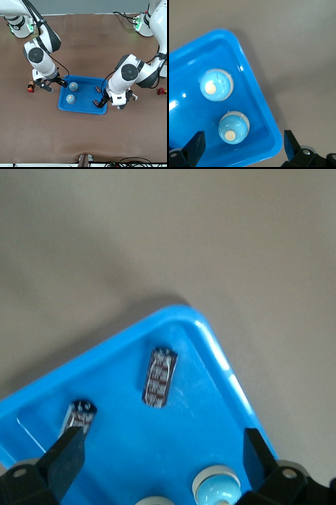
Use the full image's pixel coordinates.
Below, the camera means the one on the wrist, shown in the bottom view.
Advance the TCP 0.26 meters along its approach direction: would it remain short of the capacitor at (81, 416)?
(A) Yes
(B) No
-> B
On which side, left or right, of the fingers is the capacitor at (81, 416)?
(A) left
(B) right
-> A
